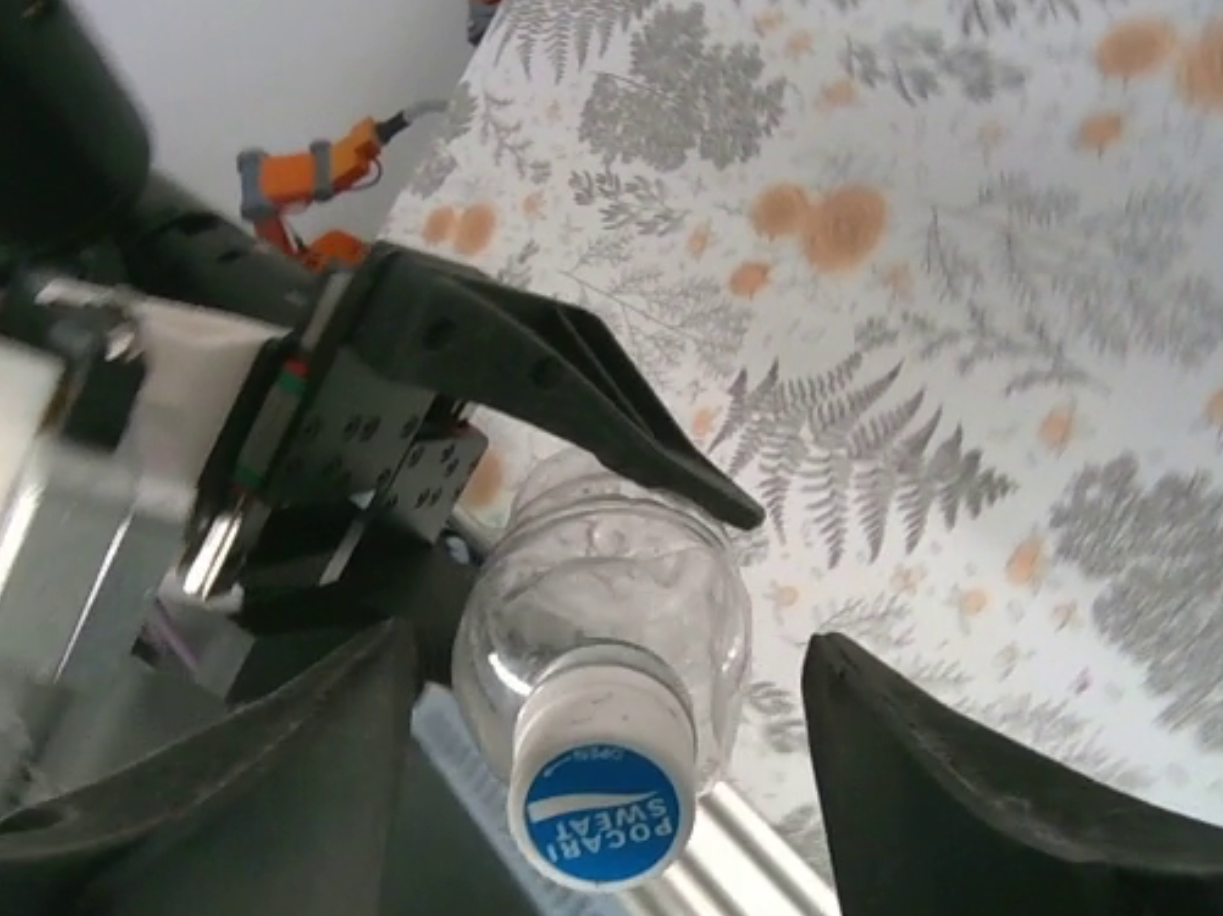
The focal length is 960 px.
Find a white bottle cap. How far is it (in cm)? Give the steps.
Pixel: (601, 790)
Edge pixels: (602, 665), (602, 890)
Apparent size = 890 - 665 = 225 px
Physical size ≈ 3.6 cm
Depth = focal length × physical size / apparent size = 960 × 3.6 / 225 = 15.4 cm
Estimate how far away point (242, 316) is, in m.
0.226
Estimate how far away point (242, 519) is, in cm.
20.8
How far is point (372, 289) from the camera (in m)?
0.185
